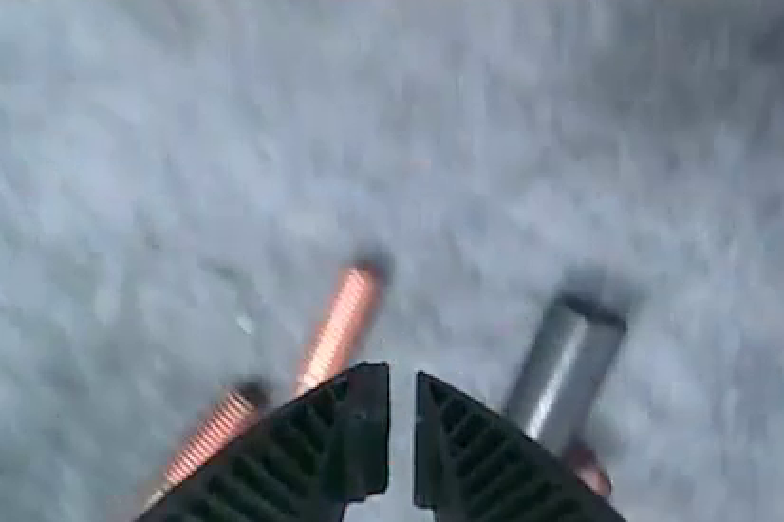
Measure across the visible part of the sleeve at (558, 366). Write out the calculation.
Actual size ~ 1.8 cm
Edges: (527, 353), (602, 386)
Size in pixels = sqrt((602 - 527)**2 + (386 - 353)**2) = 82 px
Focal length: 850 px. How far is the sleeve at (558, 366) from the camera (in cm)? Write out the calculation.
Distance = focal length * actual size / size in pixels = 850 * 1.8 / 82 = 18.7 cm
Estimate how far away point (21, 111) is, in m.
0.186
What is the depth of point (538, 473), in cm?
10.8
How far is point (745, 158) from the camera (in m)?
0.186
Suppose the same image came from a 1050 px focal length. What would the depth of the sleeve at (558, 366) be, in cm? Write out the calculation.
Distance = focal length * actual size / size in pixels = 1050 * 1.8 / 82 = 23.0 cm
